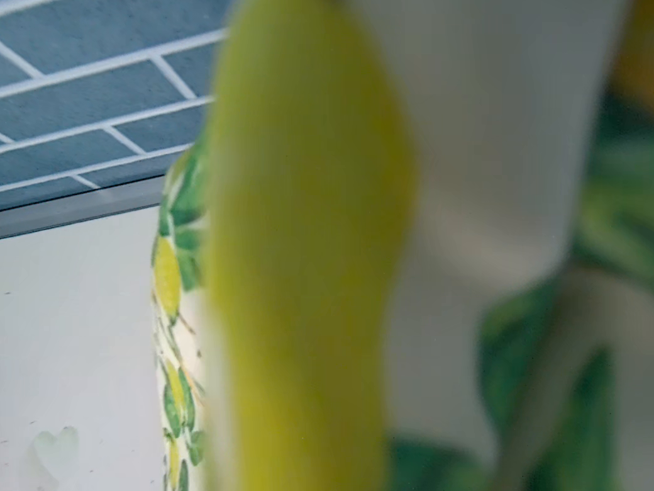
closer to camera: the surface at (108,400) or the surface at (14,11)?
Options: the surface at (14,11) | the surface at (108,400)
the surface at (14,11)
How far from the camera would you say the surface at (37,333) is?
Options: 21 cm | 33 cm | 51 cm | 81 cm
33 cm
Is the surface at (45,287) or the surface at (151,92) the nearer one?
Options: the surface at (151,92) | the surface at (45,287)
the surface at (151,92)
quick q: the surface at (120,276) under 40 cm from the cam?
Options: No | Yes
Yes
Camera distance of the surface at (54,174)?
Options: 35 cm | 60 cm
35 cm
